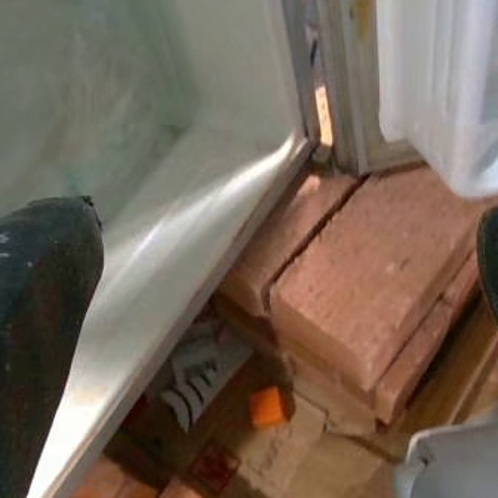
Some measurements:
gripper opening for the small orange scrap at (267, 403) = 3.7 centimeters
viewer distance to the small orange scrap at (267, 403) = 58.5 centimeters
